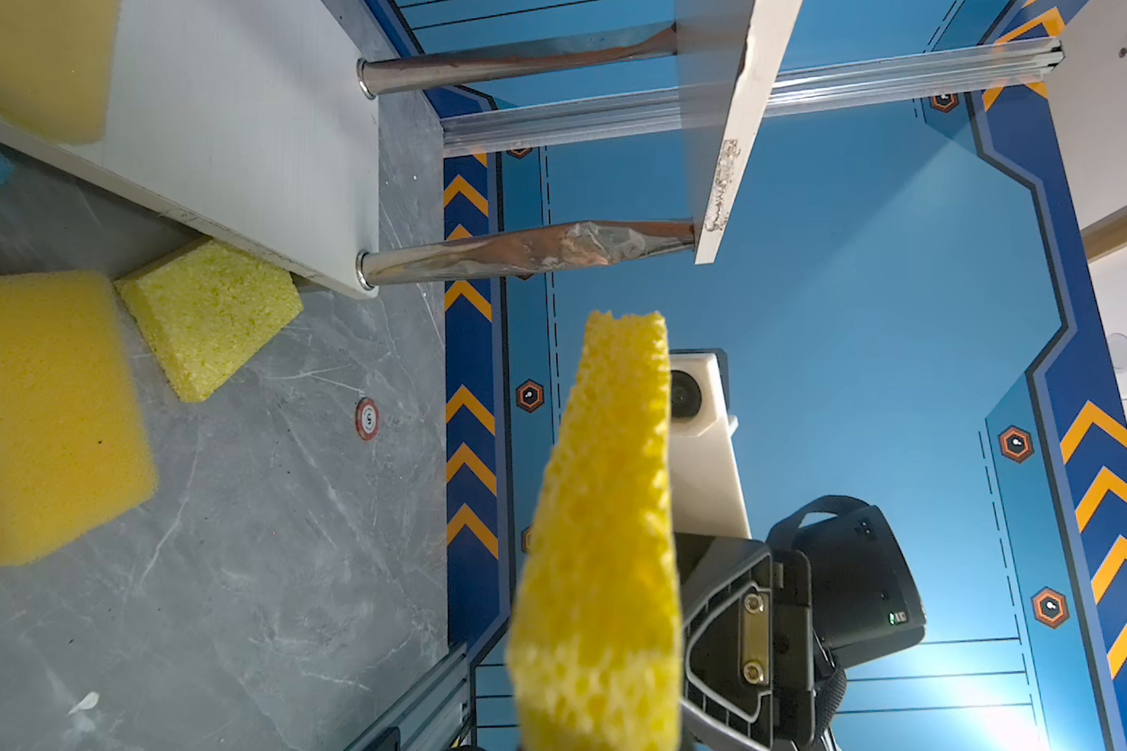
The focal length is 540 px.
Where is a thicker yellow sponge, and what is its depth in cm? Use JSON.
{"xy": [595, 649], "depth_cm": 5.7}
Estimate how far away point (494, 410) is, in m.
0.82
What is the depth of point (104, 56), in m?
0.21
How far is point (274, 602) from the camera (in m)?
0.40
